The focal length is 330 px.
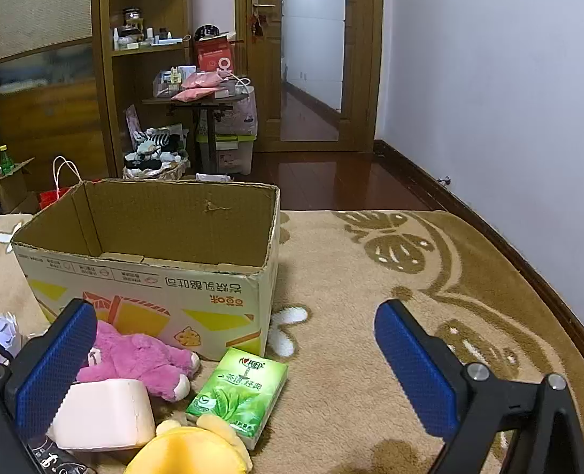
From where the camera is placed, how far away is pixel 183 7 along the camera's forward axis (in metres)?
1.18

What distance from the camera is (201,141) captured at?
1531 mm

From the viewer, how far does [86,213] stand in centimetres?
35.1

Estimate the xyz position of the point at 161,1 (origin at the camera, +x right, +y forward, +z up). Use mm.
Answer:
(-556, 1139, 1077)

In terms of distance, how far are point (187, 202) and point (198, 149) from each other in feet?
4.38

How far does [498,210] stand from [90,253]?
138.4 cm

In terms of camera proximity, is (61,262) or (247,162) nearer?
(61,262)

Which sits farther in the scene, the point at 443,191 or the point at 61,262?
the point at 443,191

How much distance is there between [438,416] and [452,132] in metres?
1.63

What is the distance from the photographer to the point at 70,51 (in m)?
1.05

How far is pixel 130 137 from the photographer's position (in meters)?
1.33

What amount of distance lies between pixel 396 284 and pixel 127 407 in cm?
30.3

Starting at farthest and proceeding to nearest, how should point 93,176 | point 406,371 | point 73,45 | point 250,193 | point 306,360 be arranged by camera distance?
1. point 93,176
2. point 73,45
3. point 250,193
4. point 306,360
5. point 406,371

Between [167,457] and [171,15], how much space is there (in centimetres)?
161.1

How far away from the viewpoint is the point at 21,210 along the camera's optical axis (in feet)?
3.27

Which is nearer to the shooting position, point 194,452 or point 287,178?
point 194,452

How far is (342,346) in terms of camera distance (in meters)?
0.30

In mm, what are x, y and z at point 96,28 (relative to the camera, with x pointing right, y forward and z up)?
(-747, 942, 827)

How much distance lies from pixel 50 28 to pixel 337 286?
4.794ft

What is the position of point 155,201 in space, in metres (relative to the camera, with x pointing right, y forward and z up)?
(-0.153, 0.348, 0.039)

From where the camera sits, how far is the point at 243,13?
152.0 centimetres

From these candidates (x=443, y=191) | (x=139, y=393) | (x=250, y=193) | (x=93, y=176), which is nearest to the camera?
(x=139, y=393)

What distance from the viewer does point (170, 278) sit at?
224 mm
